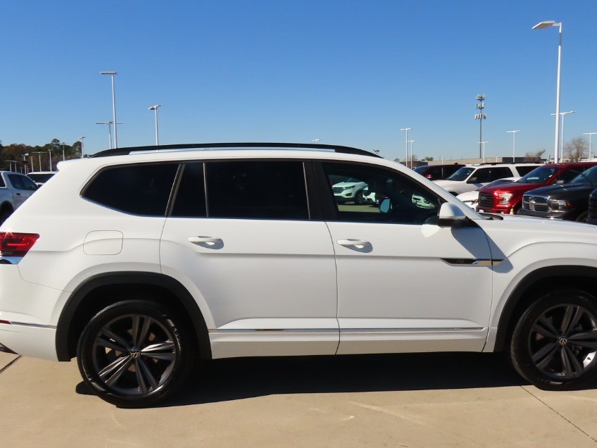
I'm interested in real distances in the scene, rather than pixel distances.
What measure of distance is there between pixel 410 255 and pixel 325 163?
91 centimetres

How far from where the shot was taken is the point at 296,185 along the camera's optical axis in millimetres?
4395

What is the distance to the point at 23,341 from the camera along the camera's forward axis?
4237mm

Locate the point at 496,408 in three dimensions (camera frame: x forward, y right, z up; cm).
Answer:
(423, 139, -129)

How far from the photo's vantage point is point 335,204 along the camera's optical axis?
172 inches

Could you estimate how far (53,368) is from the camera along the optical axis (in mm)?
5306

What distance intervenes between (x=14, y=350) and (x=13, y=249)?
2.30 feet

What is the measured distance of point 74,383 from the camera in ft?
16.1

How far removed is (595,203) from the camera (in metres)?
11.0

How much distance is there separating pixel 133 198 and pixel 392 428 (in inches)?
92.4

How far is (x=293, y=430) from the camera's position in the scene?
3942 millimetres

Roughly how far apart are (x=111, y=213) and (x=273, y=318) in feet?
4.34

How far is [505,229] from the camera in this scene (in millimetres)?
4396

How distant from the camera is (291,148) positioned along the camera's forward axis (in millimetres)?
4644

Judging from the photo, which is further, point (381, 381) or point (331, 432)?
point (381, 381)

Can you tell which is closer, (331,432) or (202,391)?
(331,432)

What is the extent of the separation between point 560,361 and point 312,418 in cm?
191

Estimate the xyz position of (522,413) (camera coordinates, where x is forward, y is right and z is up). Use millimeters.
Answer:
(4136, 1536, -1295)

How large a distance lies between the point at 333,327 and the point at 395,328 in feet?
1.44

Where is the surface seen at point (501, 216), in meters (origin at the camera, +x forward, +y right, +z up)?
(4.84, 1.62, 0.06)
